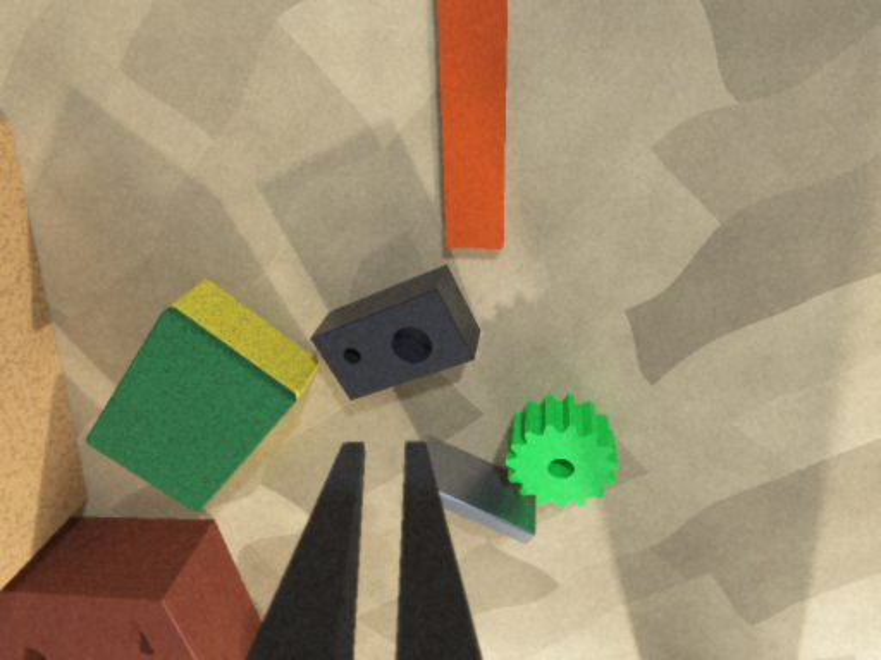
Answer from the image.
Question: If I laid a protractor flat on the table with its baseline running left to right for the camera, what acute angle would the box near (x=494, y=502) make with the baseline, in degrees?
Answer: 23 deg

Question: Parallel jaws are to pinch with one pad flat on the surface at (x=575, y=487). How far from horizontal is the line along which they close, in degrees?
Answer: 90 deg

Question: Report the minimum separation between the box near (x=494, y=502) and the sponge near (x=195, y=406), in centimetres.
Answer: 6.5 centimeters

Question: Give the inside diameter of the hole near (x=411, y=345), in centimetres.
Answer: 1.7 centimeters

